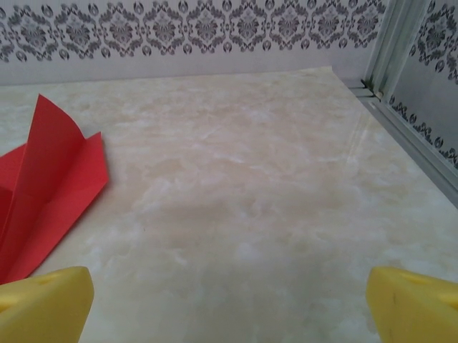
What direction, left or right, puts the gripper in line with the red paper at (53, 175)? Answer: Left
What's the forward offset of the red paper at (53, 175) from the fingertips along the tool axis? Answer: 159 millimetres
